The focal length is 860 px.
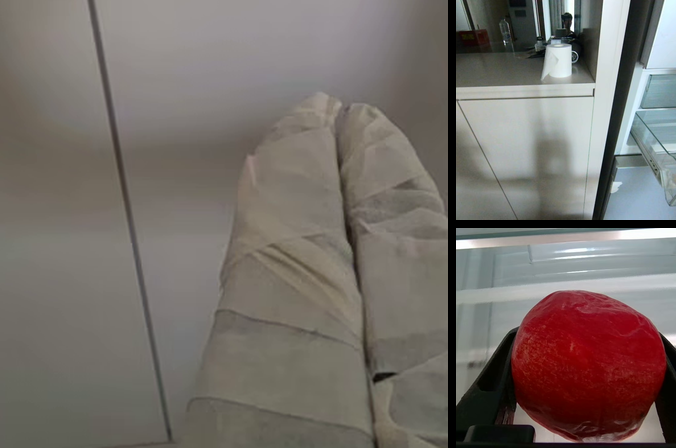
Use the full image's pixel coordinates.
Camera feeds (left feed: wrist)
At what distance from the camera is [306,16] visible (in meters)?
0.545

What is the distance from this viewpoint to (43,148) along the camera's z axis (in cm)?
61.1

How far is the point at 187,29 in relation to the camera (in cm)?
54.3

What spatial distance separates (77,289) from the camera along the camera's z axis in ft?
2.452

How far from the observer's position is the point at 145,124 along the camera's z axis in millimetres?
603

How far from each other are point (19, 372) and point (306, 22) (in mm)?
471

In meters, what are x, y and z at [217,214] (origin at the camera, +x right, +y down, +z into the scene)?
(-0.005, -0.008, 0.689)

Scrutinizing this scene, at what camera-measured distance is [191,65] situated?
1.859 ft

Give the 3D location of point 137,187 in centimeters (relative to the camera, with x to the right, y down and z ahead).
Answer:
(-6.4, -2.9, 65.3)

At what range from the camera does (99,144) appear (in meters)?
0.615

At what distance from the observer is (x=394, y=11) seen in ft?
1.799

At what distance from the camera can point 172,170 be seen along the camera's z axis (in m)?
0.643

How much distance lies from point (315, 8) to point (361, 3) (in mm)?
30

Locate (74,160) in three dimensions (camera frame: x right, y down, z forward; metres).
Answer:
(-0.107, -0.046, 0.624)
